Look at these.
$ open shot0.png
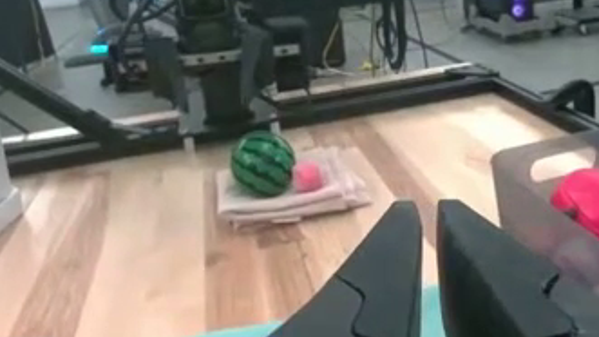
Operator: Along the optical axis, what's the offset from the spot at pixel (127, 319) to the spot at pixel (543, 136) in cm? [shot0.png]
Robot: 19.2 centimeters
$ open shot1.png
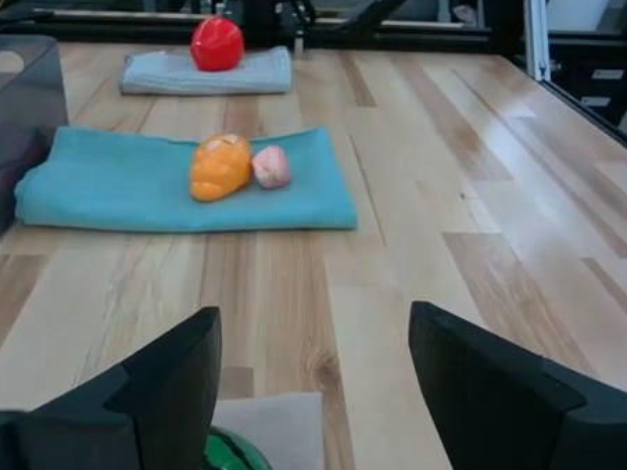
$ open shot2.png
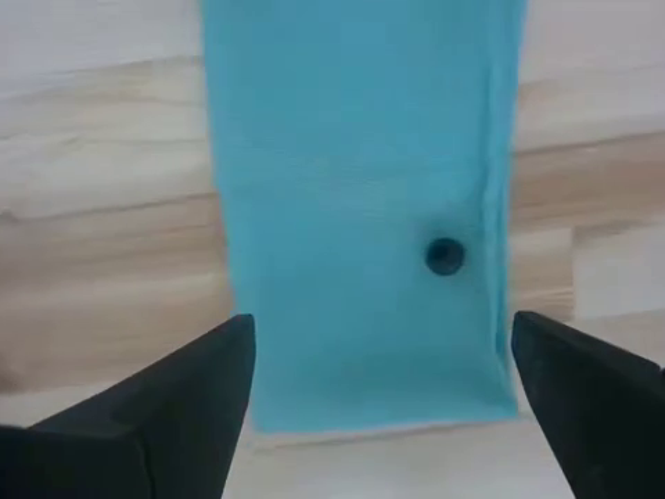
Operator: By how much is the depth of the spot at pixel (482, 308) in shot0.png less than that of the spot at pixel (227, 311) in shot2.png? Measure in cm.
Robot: 12.2 centimeters
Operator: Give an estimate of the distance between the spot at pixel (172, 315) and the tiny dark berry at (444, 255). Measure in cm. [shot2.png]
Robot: 12.0 centimeters
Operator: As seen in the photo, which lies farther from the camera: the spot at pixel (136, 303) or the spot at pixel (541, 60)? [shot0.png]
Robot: The spot at pixel (541, 60)
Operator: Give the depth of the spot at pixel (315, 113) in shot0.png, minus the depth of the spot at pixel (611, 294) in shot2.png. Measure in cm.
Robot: 57.1 centimeters
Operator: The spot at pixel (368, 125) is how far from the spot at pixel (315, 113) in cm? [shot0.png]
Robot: 7.6 centimeters
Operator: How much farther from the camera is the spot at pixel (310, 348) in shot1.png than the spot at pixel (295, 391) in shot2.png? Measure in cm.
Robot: 4.9 centimeters
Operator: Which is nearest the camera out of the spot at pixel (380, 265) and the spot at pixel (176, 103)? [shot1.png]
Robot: The spot at pixel (380, 265)
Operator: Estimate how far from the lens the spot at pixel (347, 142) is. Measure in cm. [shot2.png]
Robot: 17.4 centimeters
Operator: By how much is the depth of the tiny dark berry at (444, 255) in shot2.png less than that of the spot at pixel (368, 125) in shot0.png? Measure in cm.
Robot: 55.6 centimeters
